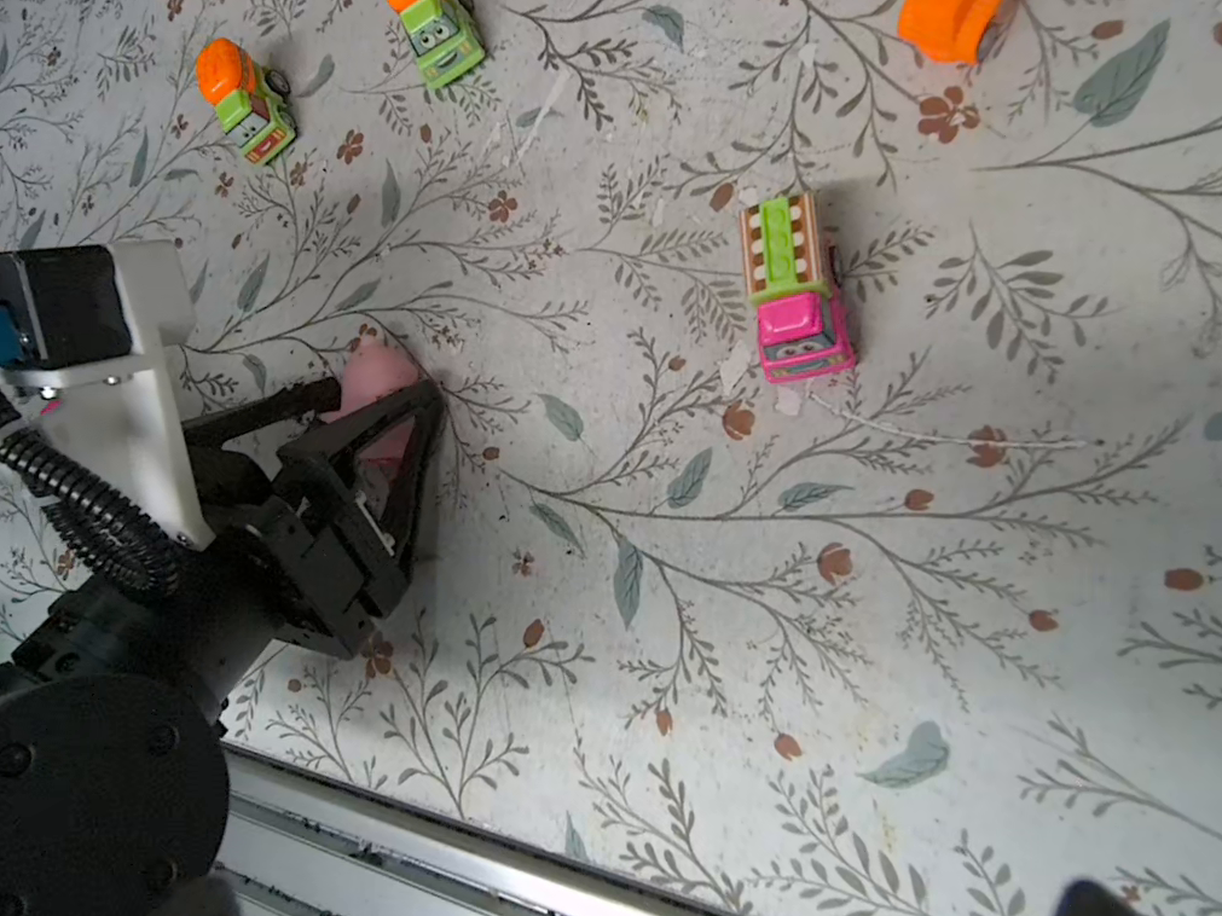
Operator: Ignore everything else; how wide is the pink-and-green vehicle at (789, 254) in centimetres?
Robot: 2.7 cm.
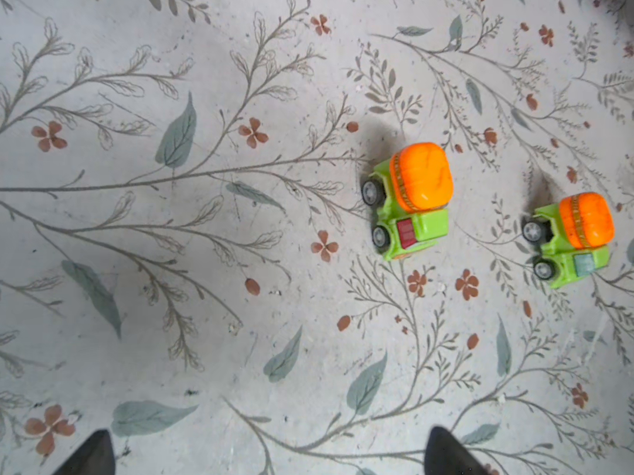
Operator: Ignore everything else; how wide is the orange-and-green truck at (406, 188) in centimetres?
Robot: 3.7 cm.
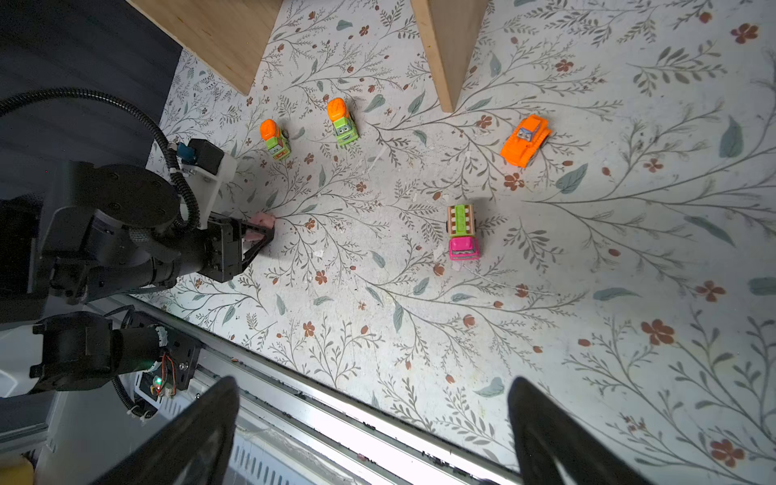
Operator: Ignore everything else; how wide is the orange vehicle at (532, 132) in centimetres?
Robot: 2.8 cm.
